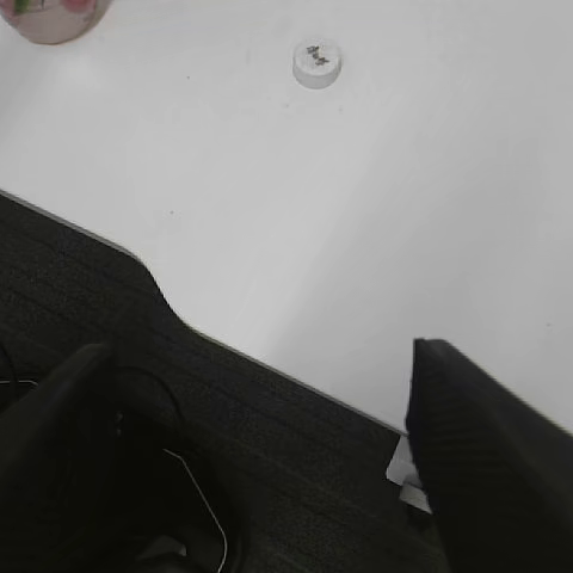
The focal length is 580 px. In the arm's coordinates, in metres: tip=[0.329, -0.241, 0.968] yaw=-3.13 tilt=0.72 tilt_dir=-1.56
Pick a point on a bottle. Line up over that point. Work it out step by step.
Bottle: at (41, 20)
Going straight down, the gripper lands at: (256, 438)
Offset right in the image ~ -0.129 m
Offset up in the image ~ 0.237 m
Image right, in the arm's axes = (cos(yaw), sin(yaw)) = (cos(-3.13), sin(-3.13)) = (-1.000, -0.012)
Image up, in the arm's axes = (-sin(yaw), cos(yaw)) = (0.012, -1.000)
Move = offset right * image right + offset up * image up = -0.129 * (-1.000, -0.012) + 0.237 * (0.012, -1.000) = (0.132, -0.235) m
New position = tip + move = (0.329, -0.241) + (0.132, -0.235) = (0.461, -0.476) m
Distance to move = sqrt(0.132**2 + (-0.235)**2) = 0.270 m
Lined up before moving (within 0.02 m)? 0.270 >= 0.02, so no
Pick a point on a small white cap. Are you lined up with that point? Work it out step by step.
Small white cap: at (316, 56)
Going straight down, the gripper lands at: (256, 438)
Offset right in the image ~ 0.038 m
Offset up in the image ~ 0.219 m
Image right, in the arm's axes = (cos(yaw), sin(yaw)) = (cos(-3.13), sin(-3.13)) = (-1.000, -0.012)
Image up, in the arm's axes = (-sin(yaw), cos(yaw)) = (0.012, -1.000)
Move = offset right * image right + offset up * image up = 0.038 * (-1.000, -0.012) + 0.219 * (0.012, -1.000) = (-0.035, -0.219) m
New position = tip + move = (0.329, -0.241) + (-0.035, -0.219) = (0.294, -0.460) m
Distance to move = sqrt((-0.035)**2 + (-0.219)**2) = 0.222 m
Lined up (within 0.02 m)? 0.222 >= 0.02, so no
